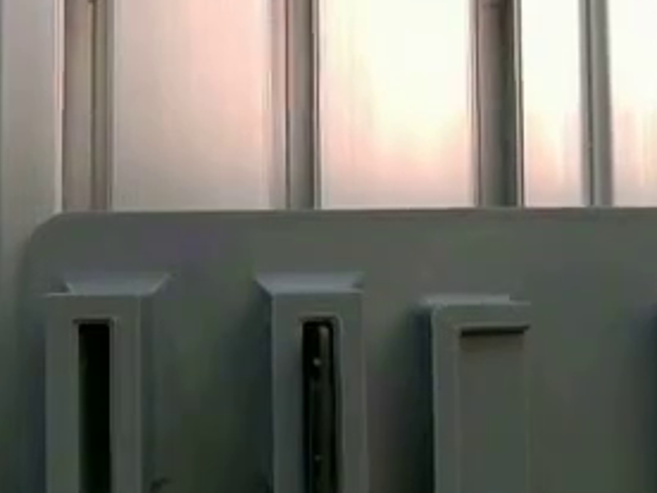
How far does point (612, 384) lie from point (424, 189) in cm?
5.0

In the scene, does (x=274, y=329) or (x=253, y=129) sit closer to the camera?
(x=274, y=329)

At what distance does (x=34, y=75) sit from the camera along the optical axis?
17.6 centimetres

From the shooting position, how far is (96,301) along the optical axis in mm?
151

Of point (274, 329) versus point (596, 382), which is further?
point (596, 382)

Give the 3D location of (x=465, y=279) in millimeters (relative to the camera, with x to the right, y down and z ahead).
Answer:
(25, 6, 177)

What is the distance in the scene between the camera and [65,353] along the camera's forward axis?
0.148 meters

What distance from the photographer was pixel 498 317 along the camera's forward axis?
0.548 ft

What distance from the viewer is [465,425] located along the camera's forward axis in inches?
6.62

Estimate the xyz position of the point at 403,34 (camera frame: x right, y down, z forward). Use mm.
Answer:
(14, -41, 184)

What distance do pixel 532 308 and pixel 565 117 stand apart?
0.038m

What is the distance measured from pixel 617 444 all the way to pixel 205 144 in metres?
0.095

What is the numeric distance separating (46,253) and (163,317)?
25 mm

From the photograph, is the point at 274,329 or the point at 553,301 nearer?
the point at 274,329

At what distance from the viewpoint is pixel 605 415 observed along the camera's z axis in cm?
18.0

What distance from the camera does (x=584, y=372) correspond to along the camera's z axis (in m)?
0.179

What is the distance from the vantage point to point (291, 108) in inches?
7.21

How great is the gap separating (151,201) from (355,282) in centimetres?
4.1

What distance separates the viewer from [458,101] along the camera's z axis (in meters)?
0.184

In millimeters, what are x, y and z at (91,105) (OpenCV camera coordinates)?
(-46, -27, 180)

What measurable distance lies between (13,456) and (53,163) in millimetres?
55
